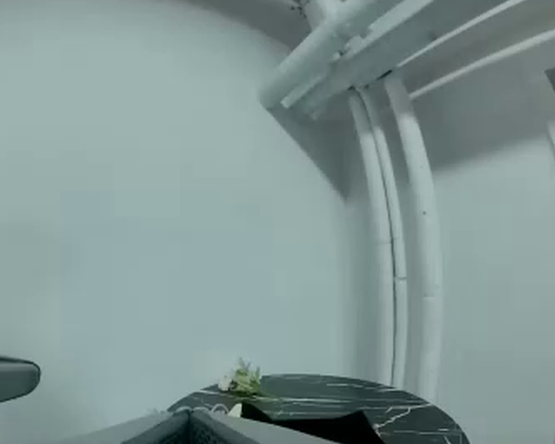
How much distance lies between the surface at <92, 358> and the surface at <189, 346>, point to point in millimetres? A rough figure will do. Approx. 332 millimetres
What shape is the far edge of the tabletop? It looks curved, like part of a circle or oval.
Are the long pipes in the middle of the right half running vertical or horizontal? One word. Vertical
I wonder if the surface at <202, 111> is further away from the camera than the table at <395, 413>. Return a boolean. True
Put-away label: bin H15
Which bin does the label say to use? Bin H15
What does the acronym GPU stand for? Graphics processing unit
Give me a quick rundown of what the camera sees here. The view is mostly a plain pale wall, with white pipes running down it and more along the top right. At the bottom there's a dark tabletop with white veining and a small bunch of white flowers and greenery. Dark parts, possibly the gripper's, show along the bottom edge.
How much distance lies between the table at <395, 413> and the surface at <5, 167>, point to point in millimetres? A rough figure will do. Approx. 1353 millimetres
